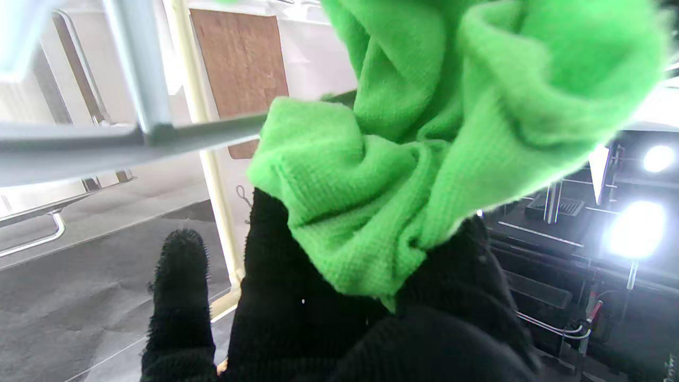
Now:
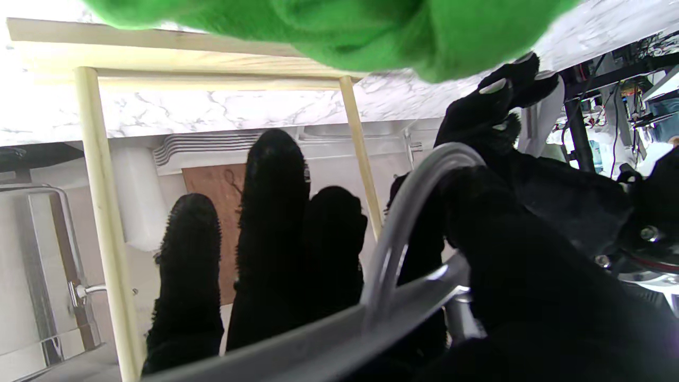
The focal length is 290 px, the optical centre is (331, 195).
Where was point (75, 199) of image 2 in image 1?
[81, 27]
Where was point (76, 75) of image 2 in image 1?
out of view
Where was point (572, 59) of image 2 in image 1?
out of view
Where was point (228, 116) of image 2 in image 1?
out of view
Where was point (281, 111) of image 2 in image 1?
out of view
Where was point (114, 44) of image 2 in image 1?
out of view
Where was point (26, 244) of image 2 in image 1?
[40, 71]
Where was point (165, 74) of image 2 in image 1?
out of view
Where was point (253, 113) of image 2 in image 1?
out of view
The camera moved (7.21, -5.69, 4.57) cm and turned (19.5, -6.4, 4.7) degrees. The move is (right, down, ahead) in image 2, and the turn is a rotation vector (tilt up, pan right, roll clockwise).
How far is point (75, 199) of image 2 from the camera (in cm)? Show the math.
Same point in image 1: (81, 27)
Lens distortion: small
With the camera's turn undone = (81, 27) rotated by (-19.5, 6.4, -4.7) degrees = (148, 164)
Disparity in x = 148 − 75 = 73 px
Pixels from centre = 148 − 331 = -183 px
Depth = (focal length × move right − pixels from centre × move ahead) ÷ disparity = (290 × 7.21 − (-183) × 4.57) ÷ 73 = (2090.9 − (-836.31)) ÷ 73 = 2927.21 ÷ 73 = 40.1 cm
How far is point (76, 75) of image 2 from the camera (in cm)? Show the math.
Same point in image 1: out of view, so can't triangulate
Estimated depth ≈ 21.5 cm
